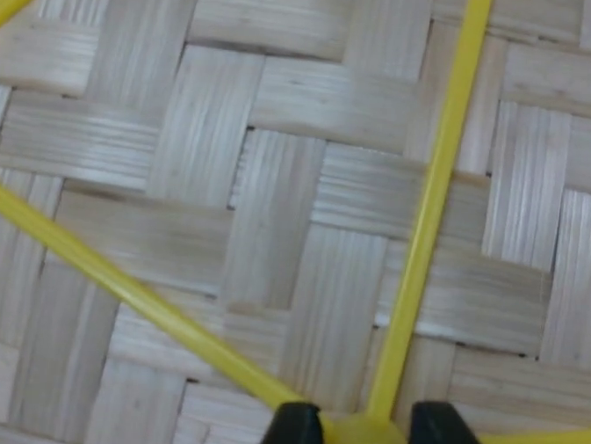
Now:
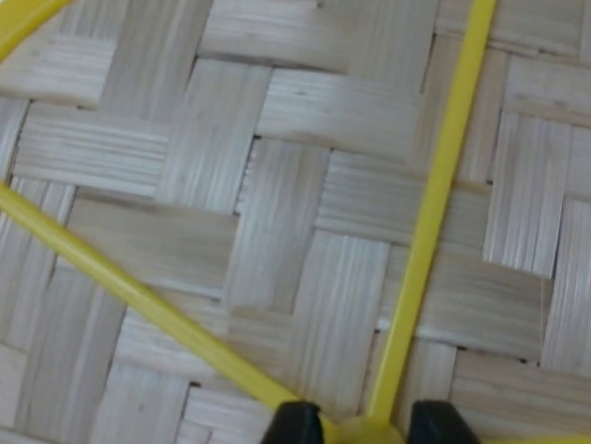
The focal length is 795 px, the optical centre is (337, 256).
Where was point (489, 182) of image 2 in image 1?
[488, 174]
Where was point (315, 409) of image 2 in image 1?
on the gripper
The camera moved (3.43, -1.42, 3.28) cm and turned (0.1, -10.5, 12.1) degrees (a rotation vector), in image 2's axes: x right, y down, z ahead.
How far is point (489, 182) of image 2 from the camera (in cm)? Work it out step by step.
In image 1: (488, 174)
Lens distortion: small
Without the rotation = (488, 174) rotated by (-0.1, 10.5, -12.1) degrees = (623, 124)
Disparity in x = 623 − 489 = 134 px
Pixels from centre = 623 − 337 = 286 px
Depth = (focal length × move right − pixels from centre × move ahead) ÷ disparity = (795 × 3.43 − 286 × 3.28) ÷ 134 = (2726.85 − 938.08) ÷ 134 = 1788.77 ÷ 134 = 13.3 cm
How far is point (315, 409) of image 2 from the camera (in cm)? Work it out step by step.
In image 1: it moves with the camera, so can't triangulate
Depth ≈ 11.2 cm
